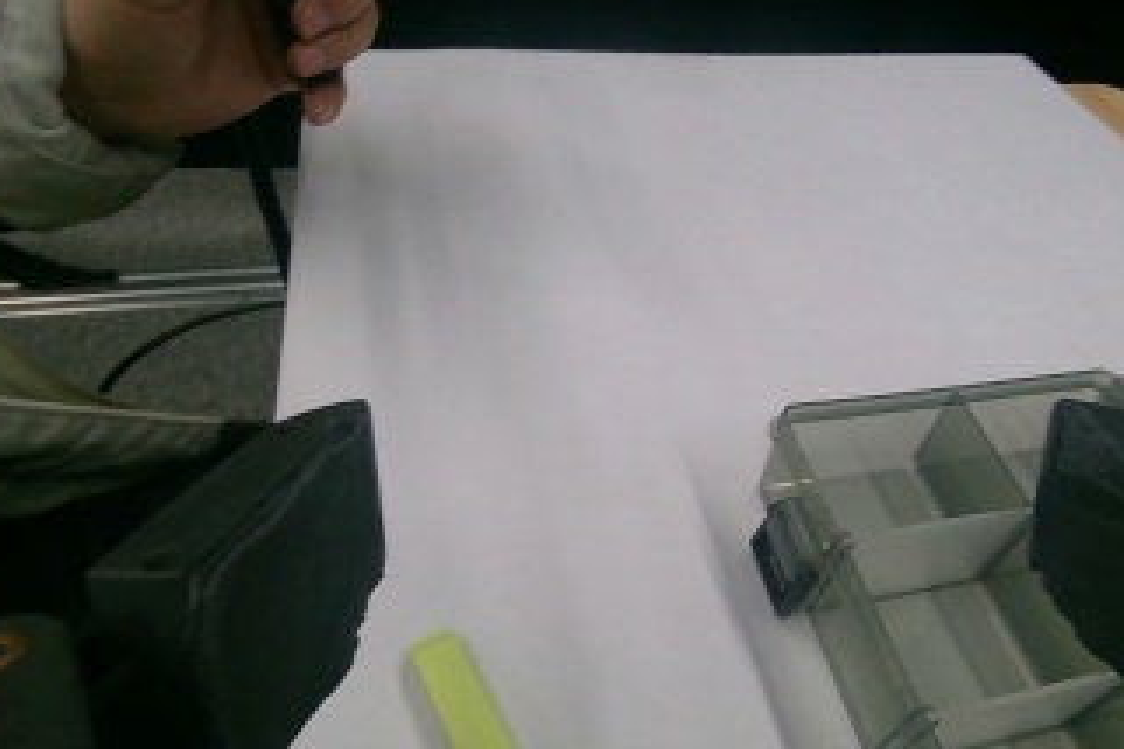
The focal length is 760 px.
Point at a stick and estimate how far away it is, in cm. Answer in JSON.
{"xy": [474, 715], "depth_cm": 20.2}
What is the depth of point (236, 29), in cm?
30.9
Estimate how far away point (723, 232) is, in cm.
36.7
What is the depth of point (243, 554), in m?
0.062
